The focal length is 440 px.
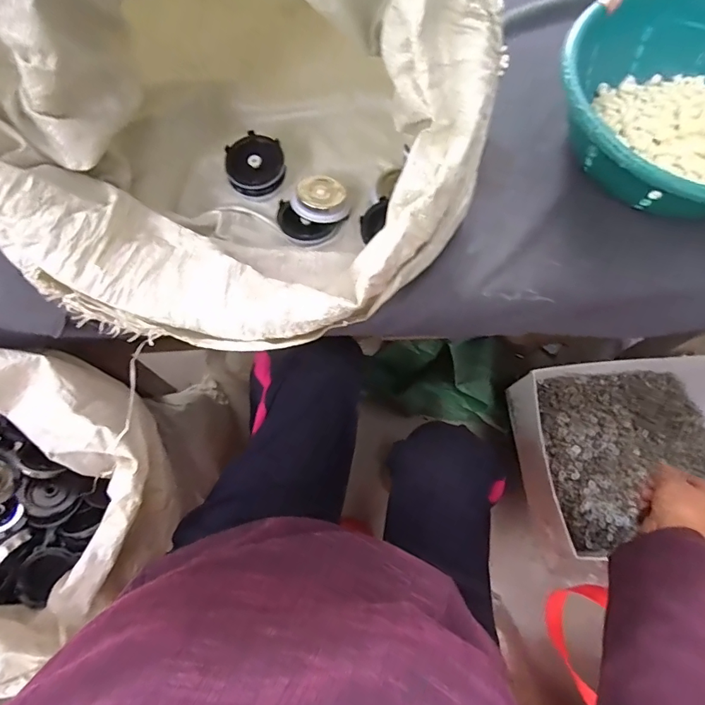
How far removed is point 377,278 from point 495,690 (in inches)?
9.93

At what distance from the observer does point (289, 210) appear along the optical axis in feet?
1.40

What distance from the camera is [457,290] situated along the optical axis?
1.368ft

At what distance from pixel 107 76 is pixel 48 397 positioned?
0.29 metres

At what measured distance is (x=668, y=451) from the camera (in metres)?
0.68

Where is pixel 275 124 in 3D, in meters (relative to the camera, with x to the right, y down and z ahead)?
(-0.083, -0.247, 0.476)

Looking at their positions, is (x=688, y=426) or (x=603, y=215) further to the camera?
(x=688, y=426)

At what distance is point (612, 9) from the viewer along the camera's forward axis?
0.44 metres

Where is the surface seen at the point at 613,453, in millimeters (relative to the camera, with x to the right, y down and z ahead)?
(392, 152, 661)

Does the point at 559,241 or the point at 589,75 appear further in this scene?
the point at 589,75

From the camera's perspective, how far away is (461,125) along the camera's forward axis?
0.897ft

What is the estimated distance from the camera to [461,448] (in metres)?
0.47

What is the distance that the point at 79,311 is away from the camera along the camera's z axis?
365 millimetres

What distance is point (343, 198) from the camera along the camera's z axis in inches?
16.99

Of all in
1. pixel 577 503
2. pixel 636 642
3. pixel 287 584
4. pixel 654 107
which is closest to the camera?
pixel 287 584

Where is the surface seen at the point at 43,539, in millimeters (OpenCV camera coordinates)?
(-366, 221, 521)

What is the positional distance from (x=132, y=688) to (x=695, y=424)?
2.713ft

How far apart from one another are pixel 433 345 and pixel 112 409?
18.06 inches

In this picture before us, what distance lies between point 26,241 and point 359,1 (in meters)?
0.31

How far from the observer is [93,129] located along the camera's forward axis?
34.4cm

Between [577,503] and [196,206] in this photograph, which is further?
[577,503]

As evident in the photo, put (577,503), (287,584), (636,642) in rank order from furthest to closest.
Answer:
1. (577,503)
2. (636,642)
3. (287,584)

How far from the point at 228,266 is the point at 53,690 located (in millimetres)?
268
